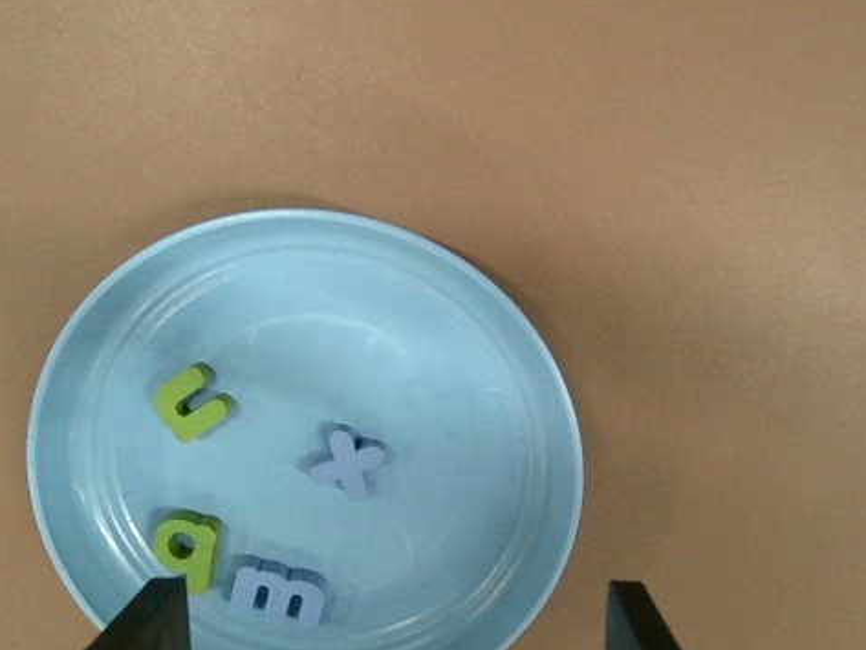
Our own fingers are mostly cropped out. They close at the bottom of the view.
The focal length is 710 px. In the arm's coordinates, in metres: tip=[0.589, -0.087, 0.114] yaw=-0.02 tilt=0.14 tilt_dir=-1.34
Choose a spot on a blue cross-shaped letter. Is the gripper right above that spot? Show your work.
Blue cross-shaped letter: pixel (352, 462)
Spot straight below the gripper: (404, 445)
Error right in the picture ≈ -0.020 m
Error up in the picture ≈ -0.003 m
Picture right, in the arm's axes = (cos(yaw), sin(yaw)) = (cos(-0.02), sin(-0.02)) = (1.000, -0.020)
Picture up, in the arm's axes = (-sin(yaw), cos(yaw)) = (0.020, 1.000)
Move = error right × picture right + error up × picture up = -0.020 × (1.000, -0.020) + (-0.003) × (0.020, 1.000) = (-0.020, -0.003) m
New position = tip + move = (0.589, -0.087) + (-0.020, -0.003) = (0.569, -0.090) m
Distance to move = √((-0.020)² + (-0.003)²) = 0.02022 m
Lined up (within 0.02 m)? 0.02022 ≥ 0.02, so no
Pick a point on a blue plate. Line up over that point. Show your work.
Blue plate: pixel (332, 321)
Spot straight below the gripper: (404, 445)
Error right in the picture ≈ -0.026 m
Error up in the picture ≈ 0.050 m
Picture right, in the arm's axes = (cos(yaw), sin(yaw)) = (cos(-0.02), sin(-0.02)) = (1.000, -0.020)
Picture up, in the arm's axes = (-sin(yaw), cos(yaw)) = (0.020, 1.000)
Move = error right × picture right + error up × picture up = -0.026 × (1.000, -0.020) + 0.050 × (0.020, 1.000) = (-0.025, 0.051) m
New position = tip + move = (0.589, -0.087) + (-0.025, 0.051) = (0.564, -0.036) m
Distance to move = √((-0.025)² + 0.051²) = 0.057 m
Lined up to begin with (within 0.02 m)? 0.057 ≥ 0.02, so no
